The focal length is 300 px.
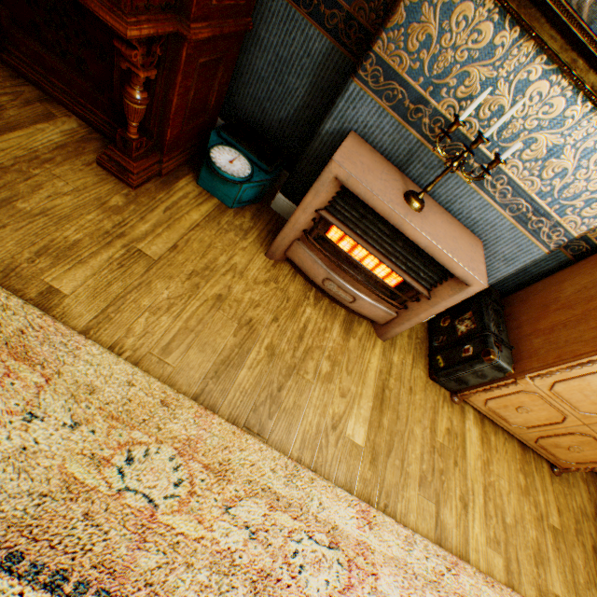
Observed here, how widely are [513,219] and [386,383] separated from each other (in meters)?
1.43

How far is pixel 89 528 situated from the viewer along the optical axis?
1.09 metres

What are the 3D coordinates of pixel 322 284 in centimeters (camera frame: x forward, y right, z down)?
(224, 18, -11)

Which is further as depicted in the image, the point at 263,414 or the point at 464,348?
the point at 464,348

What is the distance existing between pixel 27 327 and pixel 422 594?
2.35 m

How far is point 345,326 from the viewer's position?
2.33 m

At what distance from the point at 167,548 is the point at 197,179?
223 centimetres

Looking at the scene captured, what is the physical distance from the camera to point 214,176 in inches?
85.7

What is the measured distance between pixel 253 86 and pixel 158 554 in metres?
2.86

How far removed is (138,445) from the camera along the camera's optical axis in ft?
4.22

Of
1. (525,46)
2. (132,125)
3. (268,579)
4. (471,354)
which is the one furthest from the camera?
(471,354)

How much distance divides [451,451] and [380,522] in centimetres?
90

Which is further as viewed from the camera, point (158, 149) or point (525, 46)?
point (158, 149)

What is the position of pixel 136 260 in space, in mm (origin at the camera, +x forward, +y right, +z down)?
(1737, -942, -220)

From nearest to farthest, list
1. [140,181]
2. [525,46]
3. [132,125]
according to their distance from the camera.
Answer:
1. [525,46]
2. [132,125]
3. [140,181]

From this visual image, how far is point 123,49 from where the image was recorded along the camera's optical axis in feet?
4.57

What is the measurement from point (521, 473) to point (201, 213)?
3.36 metres

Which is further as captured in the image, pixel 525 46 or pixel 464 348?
pixel 464 348

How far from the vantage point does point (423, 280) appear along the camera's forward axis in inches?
80.4

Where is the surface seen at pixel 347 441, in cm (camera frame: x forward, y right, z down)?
(185, 30, 89)

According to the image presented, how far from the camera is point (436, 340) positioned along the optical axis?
2.66 metres

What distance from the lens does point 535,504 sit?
243 centimetres

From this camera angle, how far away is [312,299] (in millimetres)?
2293
